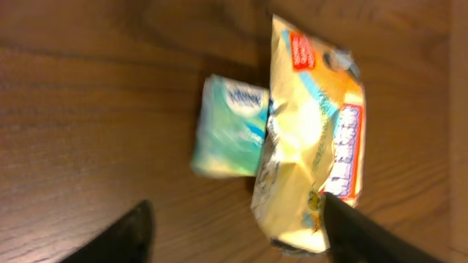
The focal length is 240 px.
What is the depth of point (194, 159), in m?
0.194
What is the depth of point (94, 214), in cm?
17.7
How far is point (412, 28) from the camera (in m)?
0.327
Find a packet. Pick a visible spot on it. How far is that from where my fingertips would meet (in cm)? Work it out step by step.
Where the fingertips would meet: pixel (231, 217), depth ≈ 9.5 cm
Packet: pixel (316, 124), depth ≈ 18.8 cm
Forward = object depth − fingertip depth = 18.8 − 9.5 = 9.3 cm
Right of the fingertips ≈ 6.7 cm
Down from the fingertips ≈ -3.9 cm
Straight-line distance = √(forward² + right² + down²) = √(9.3² + 6.7² + (-3.9)²) = 12.1 cm
